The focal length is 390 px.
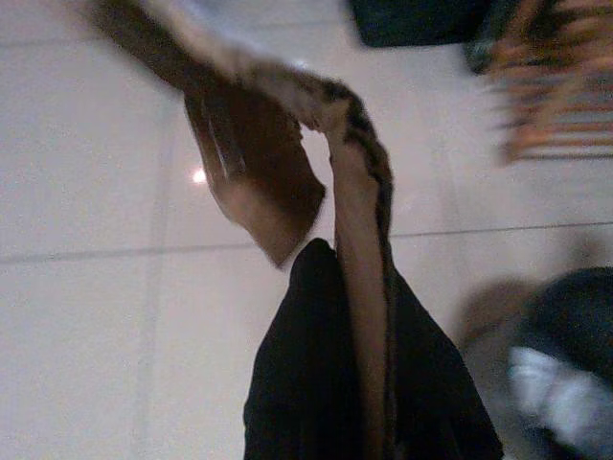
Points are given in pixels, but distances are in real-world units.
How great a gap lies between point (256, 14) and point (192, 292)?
2.148 feet

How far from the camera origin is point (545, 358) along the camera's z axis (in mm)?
571

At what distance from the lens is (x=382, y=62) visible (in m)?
0.84

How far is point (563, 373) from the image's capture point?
1.834ft

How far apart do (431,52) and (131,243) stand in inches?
29.29

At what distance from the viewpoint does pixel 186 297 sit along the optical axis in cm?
68.0

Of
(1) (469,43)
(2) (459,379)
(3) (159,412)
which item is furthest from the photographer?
(1) (469,43)

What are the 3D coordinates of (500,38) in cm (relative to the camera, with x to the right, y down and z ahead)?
(38.1, -37.9, 76.3)

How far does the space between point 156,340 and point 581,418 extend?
65.4 centimetres

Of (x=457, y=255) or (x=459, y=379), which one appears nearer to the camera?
(x=459, y=379)

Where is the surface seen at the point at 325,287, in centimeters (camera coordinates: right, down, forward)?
(0.3, 1.1, 7.1)

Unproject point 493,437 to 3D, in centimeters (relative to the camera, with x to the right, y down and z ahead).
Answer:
(2.9, 3.3, 6.1)

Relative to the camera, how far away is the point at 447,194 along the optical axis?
72.5 cm

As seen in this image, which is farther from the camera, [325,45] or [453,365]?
[325,45]

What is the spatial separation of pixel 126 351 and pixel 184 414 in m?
0.15

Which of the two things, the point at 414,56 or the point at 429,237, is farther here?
the point at 414,56

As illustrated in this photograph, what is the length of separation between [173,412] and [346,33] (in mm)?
837

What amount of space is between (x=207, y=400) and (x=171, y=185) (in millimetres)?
400

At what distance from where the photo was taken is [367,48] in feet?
2.82

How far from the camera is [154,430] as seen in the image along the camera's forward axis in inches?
23.93

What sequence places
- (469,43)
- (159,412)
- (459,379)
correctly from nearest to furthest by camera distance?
(459,379) < (159,412) < (469,43)

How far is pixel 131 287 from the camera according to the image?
692 millimetres

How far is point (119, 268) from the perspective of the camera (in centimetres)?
70.6
